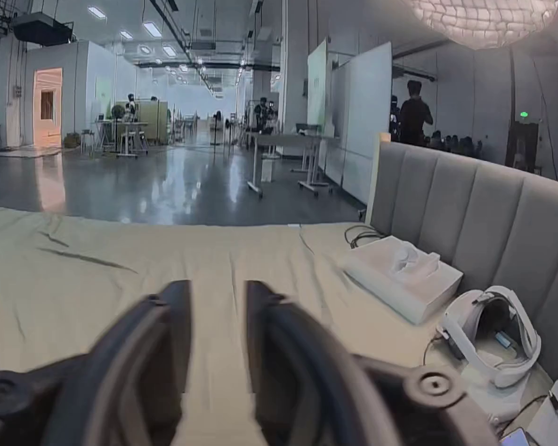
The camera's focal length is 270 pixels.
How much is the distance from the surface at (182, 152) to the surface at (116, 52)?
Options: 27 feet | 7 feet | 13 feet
13 feet
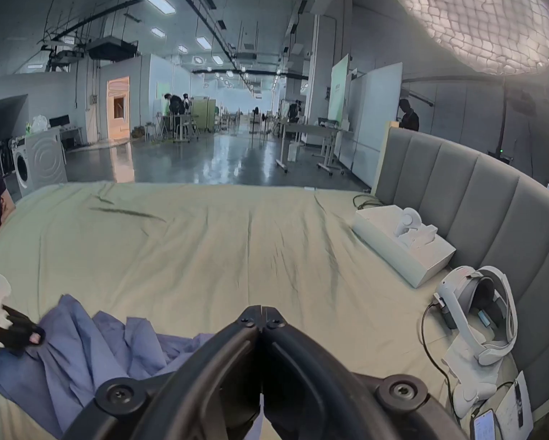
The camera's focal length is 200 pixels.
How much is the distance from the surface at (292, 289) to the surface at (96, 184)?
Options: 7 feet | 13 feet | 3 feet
3 feet
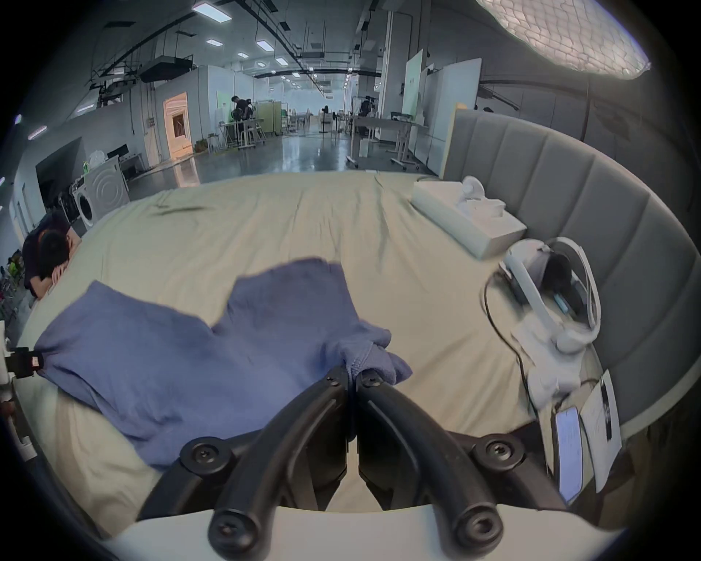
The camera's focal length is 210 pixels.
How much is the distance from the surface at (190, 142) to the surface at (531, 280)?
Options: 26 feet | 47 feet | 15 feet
26 feet
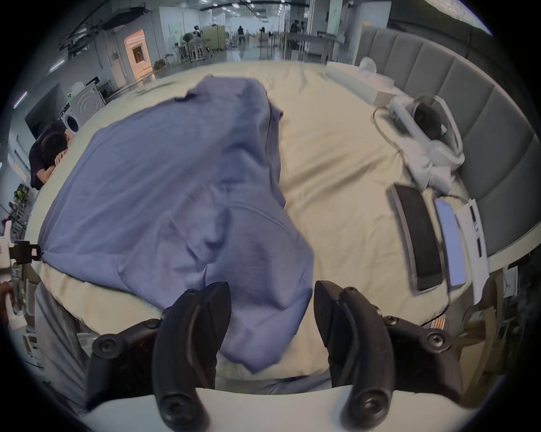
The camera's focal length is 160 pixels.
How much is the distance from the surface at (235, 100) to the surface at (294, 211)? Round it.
1 foot
